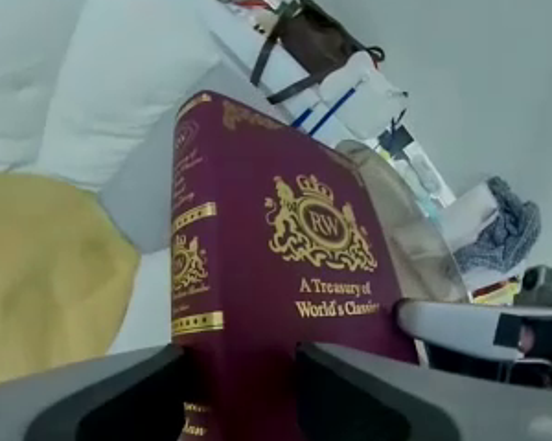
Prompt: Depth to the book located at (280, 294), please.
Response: 5.0 inches

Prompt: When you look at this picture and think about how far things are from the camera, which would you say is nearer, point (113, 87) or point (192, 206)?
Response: point (192, 206)

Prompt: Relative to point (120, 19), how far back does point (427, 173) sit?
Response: 21.3 inches

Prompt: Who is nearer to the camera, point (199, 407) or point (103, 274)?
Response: point (199, 407)

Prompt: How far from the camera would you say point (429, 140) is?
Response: 36.3 inches

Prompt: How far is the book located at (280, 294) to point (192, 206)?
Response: 2.3 inches

